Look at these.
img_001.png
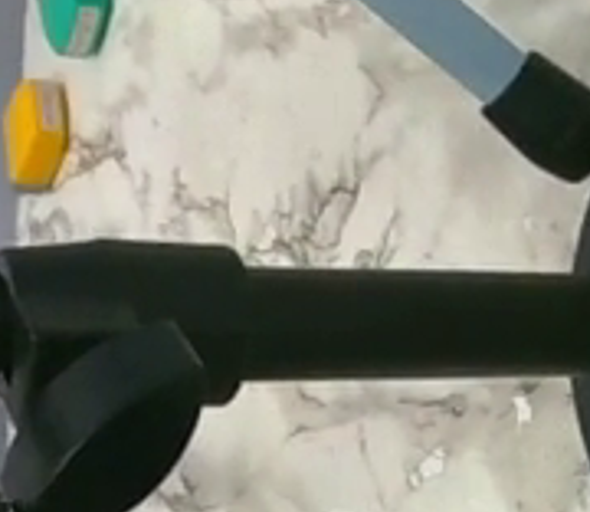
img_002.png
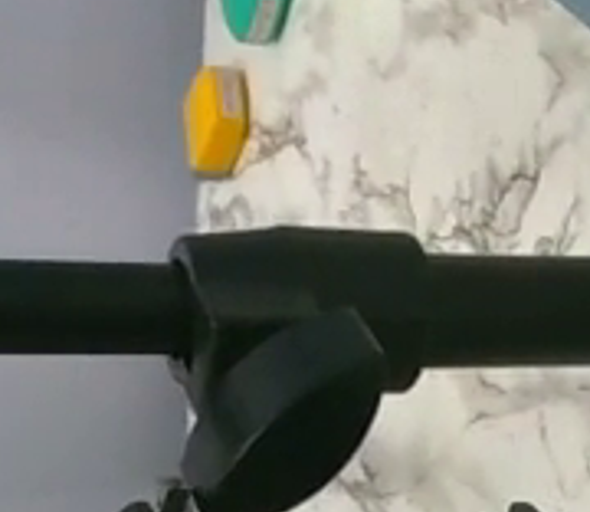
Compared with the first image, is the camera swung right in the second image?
no
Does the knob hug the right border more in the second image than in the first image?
yes
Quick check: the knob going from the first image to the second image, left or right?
right
